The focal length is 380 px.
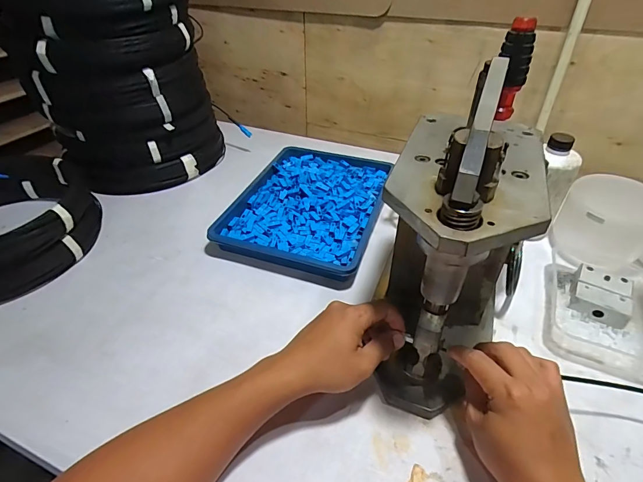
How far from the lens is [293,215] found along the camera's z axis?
0.641 metres

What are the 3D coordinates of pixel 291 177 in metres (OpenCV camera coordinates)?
(-0.056, -0.118, 0.704)

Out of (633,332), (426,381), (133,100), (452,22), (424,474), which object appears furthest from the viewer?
(452,22)

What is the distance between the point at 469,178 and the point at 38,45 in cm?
60.6

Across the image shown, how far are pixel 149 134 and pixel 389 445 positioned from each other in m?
0.609

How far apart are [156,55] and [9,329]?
44.7 centimetres

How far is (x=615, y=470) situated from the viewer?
0.357 meters

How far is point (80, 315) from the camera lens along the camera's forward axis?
1.594ft

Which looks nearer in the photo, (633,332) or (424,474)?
(424,474)

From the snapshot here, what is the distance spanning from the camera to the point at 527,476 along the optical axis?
0.292 metres

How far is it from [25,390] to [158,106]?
0.457m

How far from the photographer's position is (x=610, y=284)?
0.494 m

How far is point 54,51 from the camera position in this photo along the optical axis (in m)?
0.546

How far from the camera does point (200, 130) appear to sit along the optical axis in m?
0.745

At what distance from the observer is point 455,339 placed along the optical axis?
45.8cm

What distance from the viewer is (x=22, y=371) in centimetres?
43.2

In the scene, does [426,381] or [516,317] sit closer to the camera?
[426,381]

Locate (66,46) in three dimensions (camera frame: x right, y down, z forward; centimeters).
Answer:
(-37.7, -28.7, 55.4)

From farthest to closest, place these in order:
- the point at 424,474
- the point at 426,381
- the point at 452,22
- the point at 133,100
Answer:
the point at 452,22, the point at 133,100, the point at 426,381, the point at 424,474

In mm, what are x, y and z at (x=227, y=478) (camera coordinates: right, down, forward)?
(-86, 217, 343)

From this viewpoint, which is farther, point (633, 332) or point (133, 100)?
point (133, 100)

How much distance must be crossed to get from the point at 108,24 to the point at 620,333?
2.695ft

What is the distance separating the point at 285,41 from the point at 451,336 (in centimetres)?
76.7
